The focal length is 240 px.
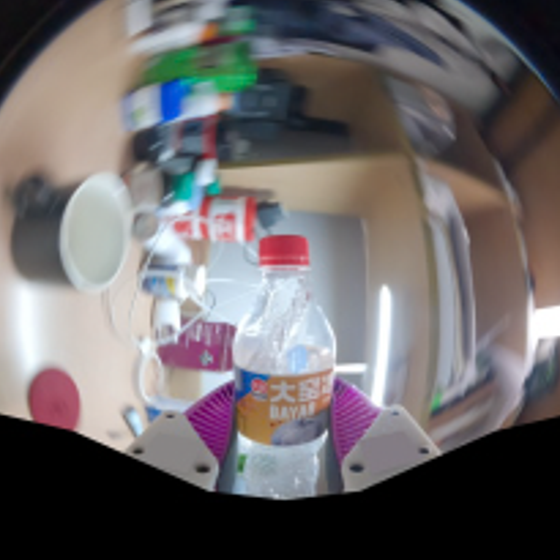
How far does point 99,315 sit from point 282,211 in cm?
40.0

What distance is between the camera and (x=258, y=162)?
430 mm

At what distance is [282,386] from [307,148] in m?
0.771

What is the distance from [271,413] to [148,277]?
1.140 feet

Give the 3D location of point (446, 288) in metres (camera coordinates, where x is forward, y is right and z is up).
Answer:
(0.294, 0.249, -0.012)

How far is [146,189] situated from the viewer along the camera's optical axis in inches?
10.36

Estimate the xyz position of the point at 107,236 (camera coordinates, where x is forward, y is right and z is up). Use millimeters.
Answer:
(151, -138, 35)

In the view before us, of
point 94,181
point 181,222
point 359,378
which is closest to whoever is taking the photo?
point 94,181

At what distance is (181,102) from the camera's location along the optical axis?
0.238m

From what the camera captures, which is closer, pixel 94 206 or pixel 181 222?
pixel 94 206

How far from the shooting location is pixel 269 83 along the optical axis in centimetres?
39.5

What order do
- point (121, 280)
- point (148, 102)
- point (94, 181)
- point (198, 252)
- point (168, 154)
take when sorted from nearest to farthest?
point (94, 181) → point (148, 102) → point (121, 280) → point (168, 154) → point (198, 252)

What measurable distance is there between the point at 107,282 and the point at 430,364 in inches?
15.44

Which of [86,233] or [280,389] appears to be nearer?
[280,389]

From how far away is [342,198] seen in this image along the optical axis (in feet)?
1.720

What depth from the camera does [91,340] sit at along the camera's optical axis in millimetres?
220

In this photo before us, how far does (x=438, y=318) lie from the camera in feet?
0.948

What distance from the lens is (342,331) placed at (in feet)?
2.120

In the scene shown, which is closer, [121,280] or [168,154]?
[121,280]

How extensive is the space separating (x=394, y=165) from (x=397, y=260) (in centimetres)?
18.5

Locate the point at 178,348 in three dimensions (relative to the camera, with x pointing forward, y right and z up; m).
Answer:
(0.444, -0.207, -0.139)

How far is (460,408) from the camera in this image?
0.299 metres

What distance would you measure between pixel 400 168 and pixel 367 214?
180mm
